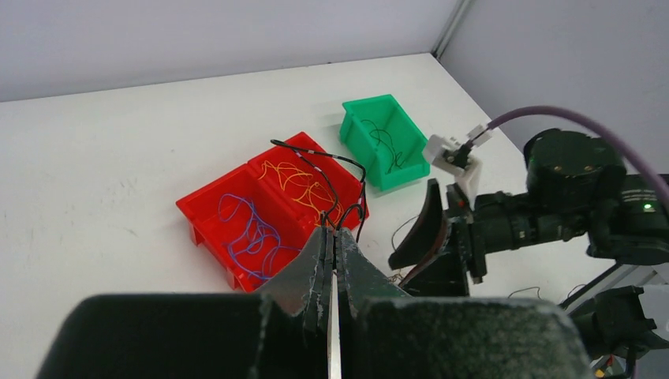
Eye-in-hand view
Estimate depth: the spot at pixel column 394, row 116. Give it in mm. 698 millimeters
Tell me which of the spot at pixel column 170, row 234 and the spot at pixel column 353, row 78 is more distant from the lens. the spot at pixel column 353, row 78
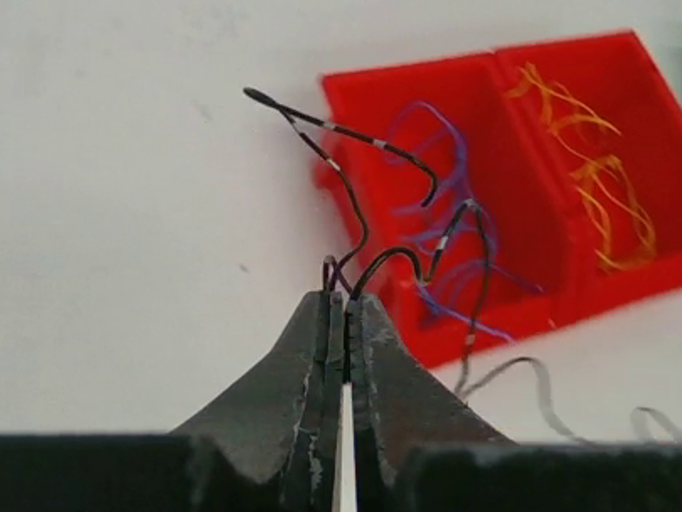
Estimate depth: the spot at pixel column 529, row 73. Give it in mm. 484 millimeters
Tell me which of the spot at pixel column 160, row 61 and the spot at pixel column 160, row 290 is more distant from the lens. the spot at pixel column 160, row 61
